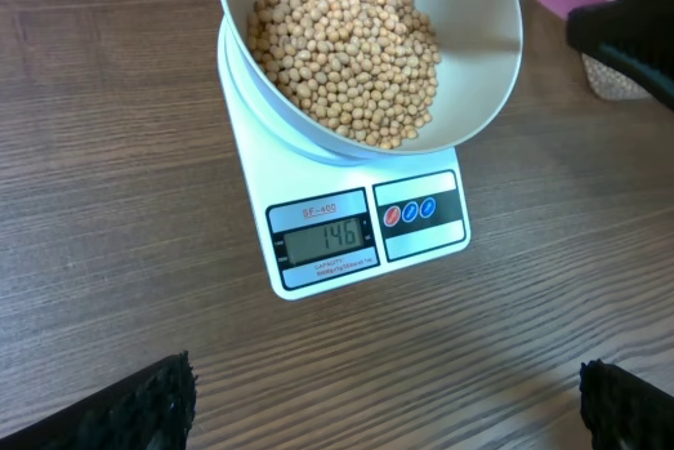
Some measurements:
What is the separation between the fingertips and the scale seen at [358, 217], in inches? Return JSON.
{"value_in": 7.8}
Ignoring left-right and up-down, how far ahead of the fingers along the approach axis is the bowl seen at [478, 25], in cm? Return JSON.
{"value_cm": 23.1}
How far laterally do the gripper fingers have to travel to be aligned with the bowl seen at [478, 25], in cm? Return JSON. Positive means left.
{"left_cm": -5.2}
